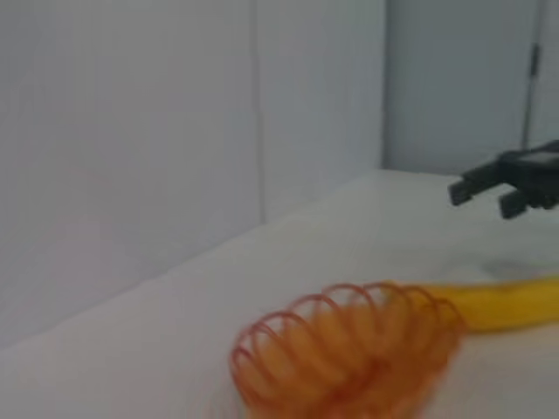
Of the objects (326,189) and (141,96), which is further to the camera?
(326,189)

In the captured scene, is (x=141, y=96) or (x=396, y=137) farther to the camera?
(x=396, y=137)

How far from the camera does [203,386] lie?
1.300ft

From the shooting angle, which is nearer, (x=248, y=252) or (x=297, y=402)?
(x=297, y=402)

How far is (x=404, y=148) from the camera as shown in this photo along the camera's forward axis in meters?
0.985

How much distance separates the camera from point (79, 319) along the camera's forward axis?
513 millimetres

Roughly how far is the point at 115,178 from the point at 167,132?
7.7cm

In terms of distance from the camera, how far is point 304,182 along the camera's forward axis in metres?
0.800

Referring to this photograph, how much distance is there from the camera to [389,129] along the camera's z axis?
0.989m

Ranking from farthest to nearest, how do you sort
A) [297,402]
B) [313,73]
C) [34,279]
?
[313,73], [34,279], [297,402]

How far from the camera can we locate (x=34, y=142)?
0.449 meters

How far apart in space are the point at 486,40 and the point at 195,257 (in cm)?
58.5

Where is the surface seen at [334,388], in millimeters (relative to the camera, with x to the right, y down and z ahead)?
(41, 120, 365)

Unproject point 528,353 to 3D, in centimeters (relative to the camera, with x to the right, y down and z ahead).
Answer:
(19.4, 10.8, 41.0)

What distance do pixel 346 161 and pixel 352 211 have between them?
14.4cm

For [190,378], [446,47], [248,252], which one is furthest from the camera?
[446,47]

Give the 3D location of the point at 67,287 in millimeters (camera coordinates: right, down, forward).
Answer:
(-195, 72, 508)

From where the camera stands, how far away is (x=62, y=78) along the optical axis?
45.6 cm

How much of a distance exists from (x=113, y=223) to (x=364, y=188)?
474 mm

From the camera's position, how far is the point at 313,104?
77.6 cm

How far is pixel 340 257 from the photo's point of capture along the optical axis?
61.4 cm

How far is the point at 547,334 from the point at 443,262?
160 mm

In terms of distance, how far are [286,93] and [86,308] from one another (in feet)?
1.229
